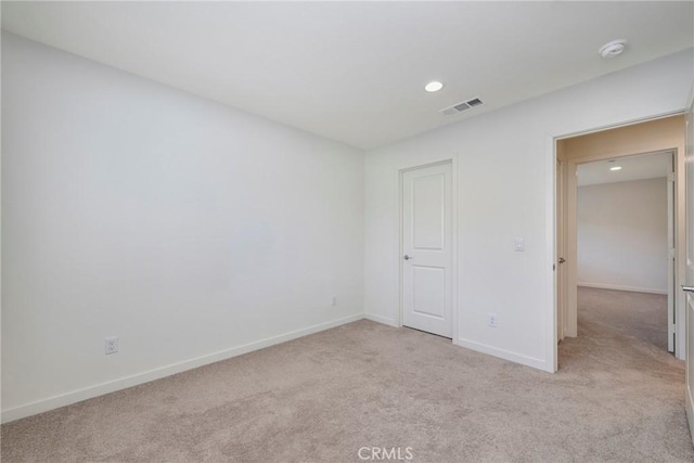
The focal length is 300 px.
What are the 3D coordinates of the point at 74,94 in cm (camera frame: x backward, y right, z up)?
(-215, -193, 96)

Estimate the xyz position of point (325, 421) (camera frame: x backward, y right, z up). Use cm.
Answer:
(-195, -14, -121)

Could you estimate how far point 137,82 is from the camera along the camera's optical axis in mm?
2416

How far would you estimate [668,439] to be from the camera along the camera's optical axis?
1.75 metres

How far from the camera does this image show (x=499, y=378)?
2504mm

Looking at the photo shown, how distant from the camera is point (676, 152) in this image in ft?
9.84

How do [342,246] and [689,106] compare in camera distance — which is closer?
[689,106]

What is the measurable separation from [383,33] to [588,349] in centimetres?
353

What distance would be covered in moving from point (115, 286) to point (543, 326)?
3.54 meters

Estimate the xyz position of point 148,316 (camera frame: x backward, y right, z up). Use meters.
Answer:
(-2.46, -1.61, -0.68)

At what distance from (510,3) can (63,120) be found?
293cm

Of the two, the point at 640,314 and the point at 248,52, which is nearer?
the point at 248,52

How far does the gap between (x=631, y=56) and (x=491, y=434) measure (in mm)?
2713

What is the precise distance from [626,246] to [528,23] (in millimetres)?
7053

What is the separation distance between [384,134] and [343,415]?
9.84 feet

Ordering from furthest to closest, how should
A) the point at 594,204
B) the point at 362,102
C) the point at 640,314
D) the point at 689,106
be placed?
1. the point at 594,204
2. the point at 640,314
3. the point at 362,102
4. the point at 689,106

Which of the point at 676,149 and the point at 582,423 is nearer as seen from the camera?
the point at 582,423

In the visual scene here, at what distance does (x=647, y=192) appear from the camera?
6.35 metres

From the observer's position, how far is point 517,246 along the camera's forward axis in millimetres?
2875

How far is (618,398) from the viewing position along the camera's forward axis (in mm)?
2170

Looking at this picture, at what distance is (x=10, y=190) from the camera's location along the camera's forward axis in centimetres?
192

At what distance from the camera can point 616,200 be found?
22.1 feet

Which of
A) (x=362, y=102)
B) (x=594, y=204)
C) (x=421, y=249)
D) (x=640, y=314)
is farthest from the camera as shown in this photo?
(x=594, y=204)
